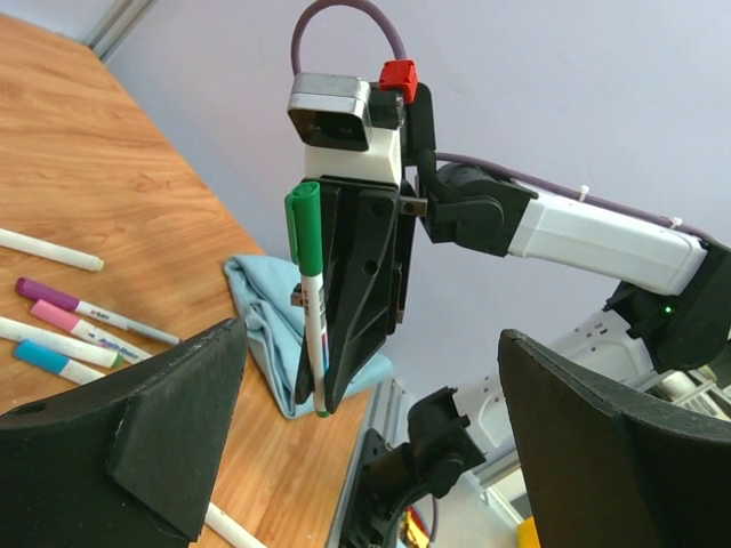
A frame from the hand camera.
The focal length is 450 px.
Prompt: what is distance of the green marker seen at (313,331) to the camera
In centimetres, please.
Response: 21.8cm.

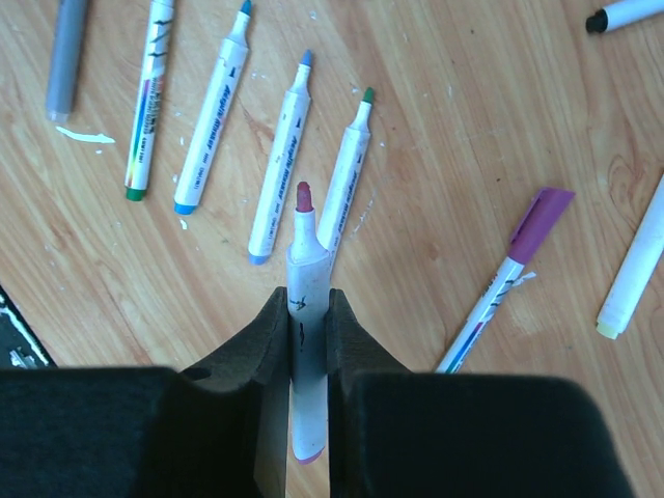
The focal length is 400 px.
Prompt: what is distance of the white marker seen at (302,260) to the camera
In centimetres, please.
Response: 10.9cm.

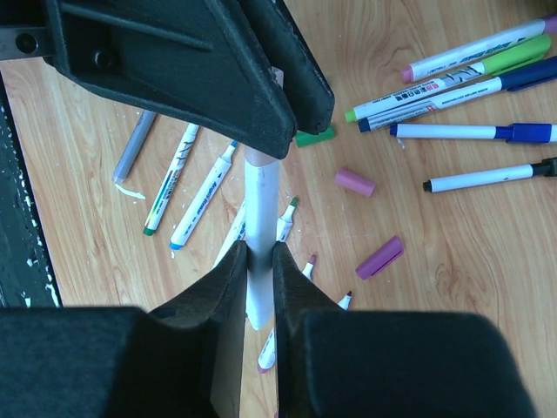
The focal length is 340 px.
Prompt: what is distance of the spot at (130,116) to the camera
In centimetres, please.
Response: 31.1cm.

